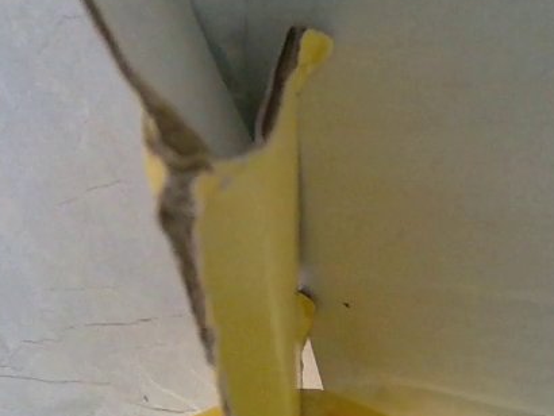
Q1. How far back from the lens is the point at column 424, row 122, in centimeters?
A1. approximately 11.6 centimeters

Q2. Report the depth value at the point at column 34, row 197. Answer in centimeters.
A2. approximately 13.3 centimeters

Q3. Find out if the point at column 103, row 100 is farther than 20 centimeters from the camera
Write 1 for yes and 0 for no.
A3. 0

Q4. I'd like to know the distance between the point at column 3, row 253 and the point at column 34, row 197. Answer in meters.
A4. approximately 0.017 meters

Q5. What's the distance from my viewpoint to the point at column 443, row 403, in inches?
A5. approximately 4.7 inches

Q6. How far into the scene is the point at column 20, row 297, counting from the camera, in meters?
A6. approximately 0.134 meters

